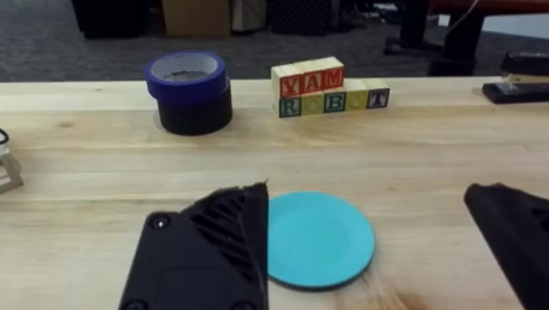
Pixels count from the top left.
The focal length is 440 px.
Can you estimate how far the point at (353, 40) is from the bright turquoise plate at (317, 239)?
294.3cm

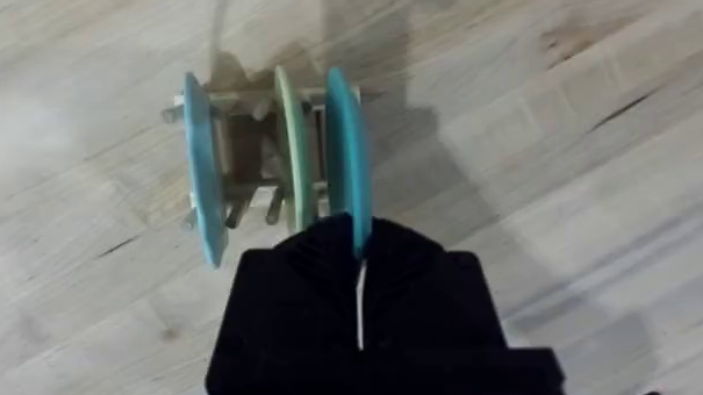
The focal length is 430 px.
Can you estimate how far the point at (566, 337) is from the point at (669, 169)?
17.1cm

